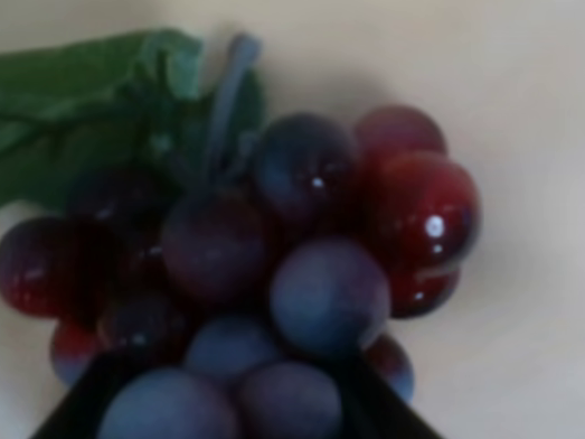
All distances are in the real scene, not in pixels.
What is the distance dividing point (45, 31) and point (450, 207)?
3.66 inches

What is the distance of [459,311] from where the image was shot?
15.2 centimetres

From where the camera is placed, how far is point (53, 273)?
12.4cm

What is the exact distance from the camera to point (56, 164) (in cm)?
15.2

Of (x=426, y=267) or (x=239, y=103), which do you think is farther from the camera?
(x=239, y=103)

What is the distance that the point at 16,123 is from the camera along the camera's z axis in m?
0.150

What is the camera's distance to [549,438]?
0.157m

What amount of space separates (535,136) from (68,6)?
99 mm

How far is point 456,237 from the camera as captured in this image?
11.6 centimetres

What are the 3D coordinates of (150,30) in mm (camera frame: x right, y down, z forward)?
(-30, -39, 144)

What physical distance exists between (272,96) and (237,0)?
0.066ft

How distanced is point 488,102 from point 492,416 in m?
0.071

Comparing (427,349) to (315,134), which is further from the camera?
(427,349)

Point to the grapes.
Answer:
[292, 273]

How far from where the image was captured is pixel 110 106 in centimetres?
14.8

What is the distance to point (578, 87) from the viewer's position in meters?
0.136

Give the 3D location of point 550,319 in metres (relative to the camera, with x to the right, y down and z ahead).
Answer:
(0.055, 0.021, 0.149)
